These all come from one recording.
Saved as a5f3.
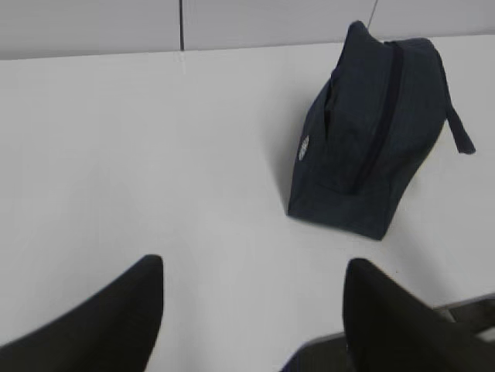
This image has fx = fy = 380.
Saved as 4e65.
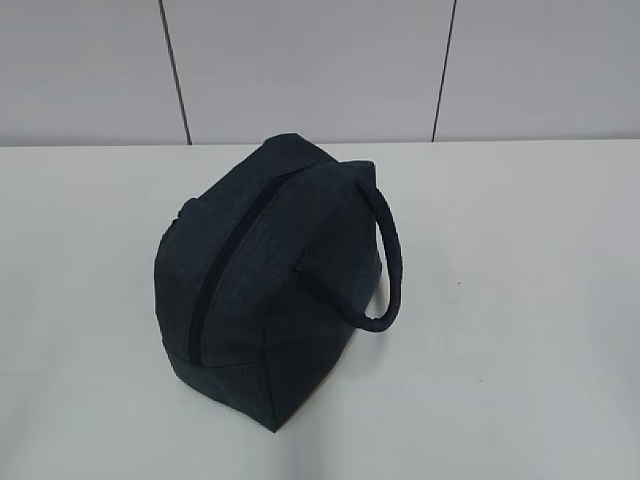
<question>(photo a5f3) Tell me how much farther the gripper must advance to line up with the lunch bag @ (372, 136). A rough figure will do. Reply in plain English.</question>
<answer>I'd say 0.24 meters.</answer>
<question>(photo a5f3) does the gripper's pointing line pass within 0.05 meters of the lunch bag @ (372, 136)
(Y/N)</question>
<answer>N</answer>
